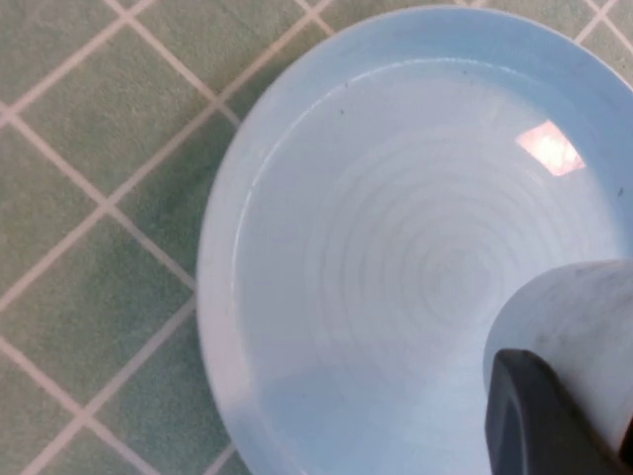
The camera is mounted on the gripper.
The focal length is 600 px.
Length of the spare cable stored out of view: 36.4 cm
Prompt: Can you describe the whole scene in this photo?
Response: A large, pale blue plate with faint rings lies on a green tiled surface with light grout lines. A smooth, rounded whitish object is partly in view at the lower right, beside a dark gripper finger. A bright patch of light reflects off the plate.

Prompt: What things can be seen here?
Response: A pale plate, green tiles, a rounded whitish object and a dark gripper finger

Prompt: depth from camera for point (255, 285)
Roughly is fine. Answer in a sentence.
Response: That's 21 centimetres.

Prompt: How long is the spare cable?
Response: 36.4 cm

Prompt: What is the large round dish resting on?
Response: The plate is resting on a green tiled surface.

